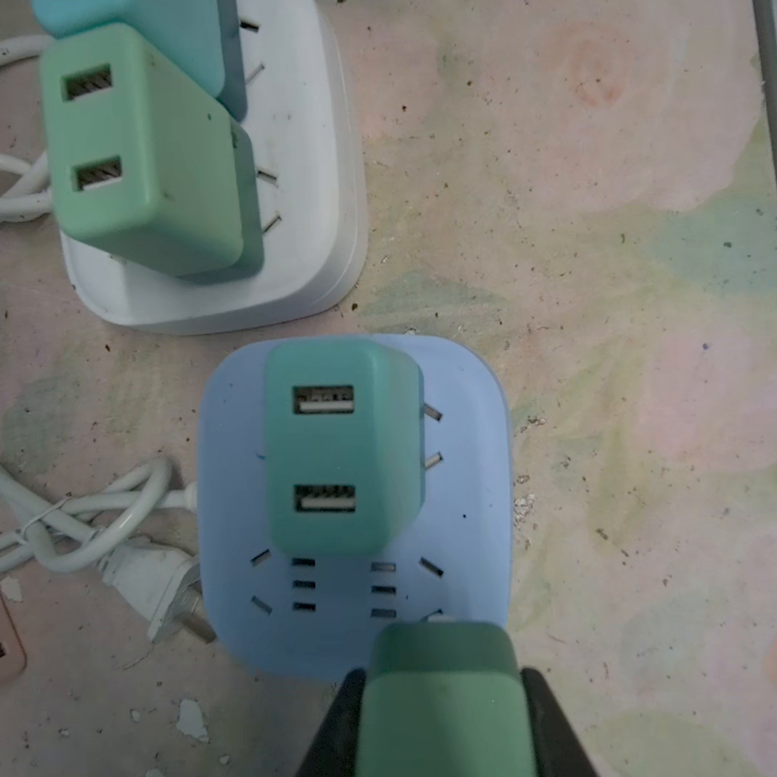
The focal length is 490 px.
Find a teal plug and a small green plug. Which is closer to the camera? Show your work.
Teal plug: at (335, 454), depth: about 9.2 cm
Small green plug: at (443, 747), depth: about 6.7 cm
Comparison: 6.7 < 9.2
Answer: small green plug
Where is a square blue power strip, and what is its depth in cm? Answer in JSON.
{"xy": [470, 537], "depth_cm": 13.4}
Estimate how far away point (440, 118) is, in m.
0.164
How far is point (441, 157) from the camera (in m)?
0.164
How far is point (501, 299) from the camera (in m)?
0.162
